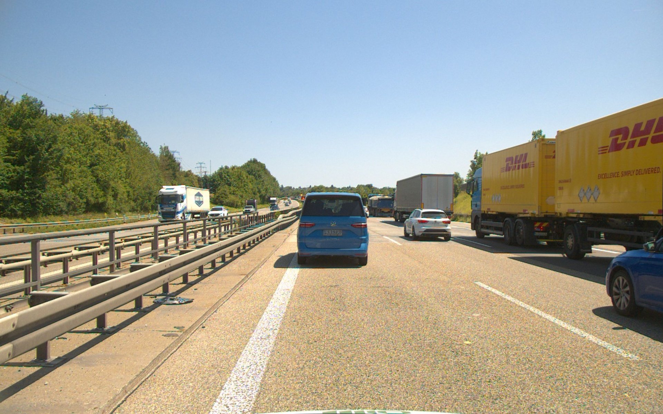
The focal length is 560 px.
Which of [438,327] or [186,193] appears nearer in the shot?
[438,327]

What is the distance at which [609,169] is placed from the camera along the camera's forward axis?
50.2 feet

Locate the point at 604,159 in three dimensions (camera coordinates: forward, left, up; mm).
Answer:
(15622, -7498, 1182)

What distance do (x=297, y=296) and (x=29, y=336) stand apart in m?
5.73

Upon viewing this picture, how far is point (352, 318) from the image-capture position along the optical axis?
304 inches

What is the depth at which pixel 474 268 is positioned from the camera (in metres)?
14.3

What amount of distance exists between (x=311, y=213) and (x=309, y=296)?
465 cm

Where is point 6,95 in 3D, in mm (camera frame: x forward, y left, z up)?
(52647, 31226, 9785)

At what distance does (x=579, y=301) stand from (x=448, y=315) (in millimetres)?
2900

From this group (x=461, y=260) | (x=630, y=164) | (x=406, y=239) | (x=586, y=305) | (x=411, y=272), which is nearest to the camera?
(x=586, y=305)

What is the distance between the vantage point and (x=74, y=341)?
19.4ft

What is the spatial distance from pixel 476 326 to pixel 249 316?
3.09 metres

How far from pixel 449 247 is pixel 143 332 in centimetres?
1643

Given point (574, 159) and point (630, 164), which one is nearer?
point (630, 164)

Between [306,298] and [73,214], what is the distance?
2457 inches

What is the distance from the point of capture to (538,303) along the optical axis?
29.9 feet

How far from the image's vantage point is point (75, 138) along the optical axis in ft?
228

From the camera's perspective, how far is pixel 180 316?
7.40 meters

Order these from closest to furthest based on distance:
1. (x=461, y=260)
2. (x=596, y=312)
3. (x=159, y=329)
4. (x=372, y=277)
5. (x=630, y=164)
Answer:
1. (x=159, y=329)
2. (x=596, y=312)
3. (x=372, y=277)
4. (x=630, y=164)
5. (x=461, y=260)

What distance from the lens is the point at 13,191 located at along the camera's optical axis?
49.0 metres

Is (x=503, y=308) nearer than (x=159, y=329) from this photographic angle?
No

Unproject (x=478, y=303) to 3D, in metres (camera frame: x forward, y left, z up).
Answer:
(8.94, -2.27, -1.52)

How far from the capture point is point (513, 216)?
27864 millimetres
